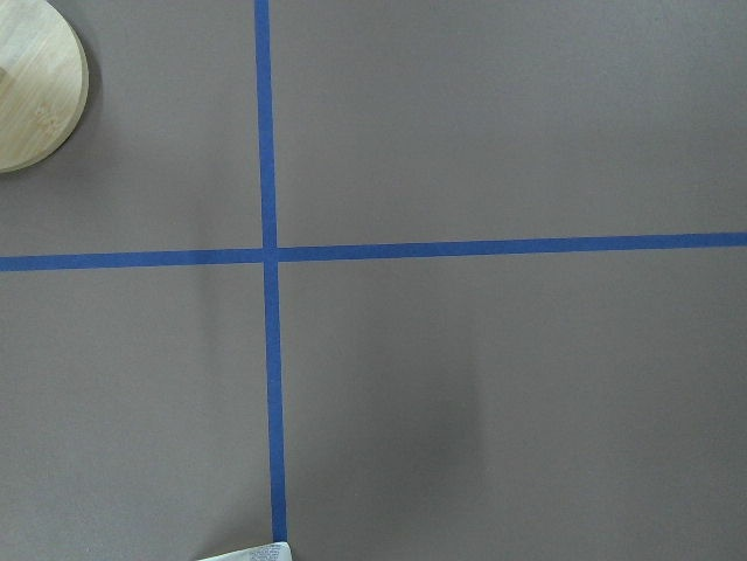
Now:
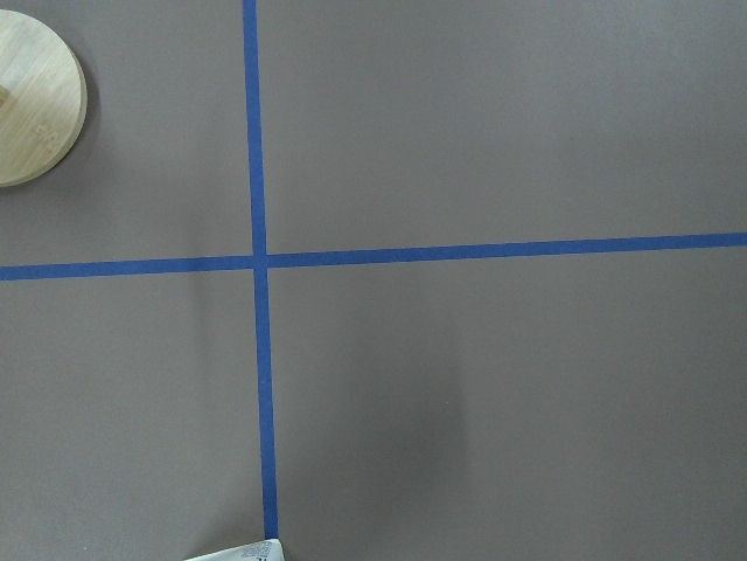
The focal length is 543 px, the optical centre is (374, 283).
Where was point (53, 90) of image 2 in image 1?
[52, 70]
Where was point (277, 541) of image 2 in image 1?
[285, 544]
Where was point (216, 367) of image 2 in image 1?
[224, 364]
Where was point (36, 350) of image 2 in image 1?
[36, 344]
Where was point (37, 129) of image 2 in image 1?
[36, 111]
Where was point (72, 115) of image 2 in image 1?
[73, 97]
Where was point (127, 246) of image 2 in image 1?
[131, 236]
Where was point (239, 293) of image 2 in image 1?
[248, 288]
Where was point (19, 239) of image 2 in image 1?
[17, 227]
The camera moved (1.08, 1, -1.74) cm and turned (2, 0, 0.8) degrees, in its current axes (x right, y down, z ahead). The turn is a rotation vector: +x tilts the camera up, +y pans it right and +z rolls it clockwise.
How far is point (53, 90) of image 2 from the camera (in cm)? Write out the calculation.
Match in image 1: (52, 70)
Lens distortion: small
Corrected for the turn = (52, 70) rotated by (-2, 0, -0.8) degrees = (53, 96)
Disparity in y = 96 - 90 = 6 px, too small to triangulate
Depth: about 37.7 cm
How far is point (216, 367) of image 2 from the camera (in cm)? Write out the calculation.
Match in image 1: (224, 364)
Lens distortion: small
Corrected for the turn = (224, 364) rotated by (-2, 0, -0.8) degrees = (224, 386)
Disparity in y = 386 - 367 = 19 px
Pixels from centre = 386 - 283 = 103 px
Depth = (focal length * move down - pixels from centre * move ahead) / disparity = (543 * 1 - 103 * (-1.74)) / 19 = (543 - (-179.22)) / 19 = 722.22 / 19 = 38.0 cm
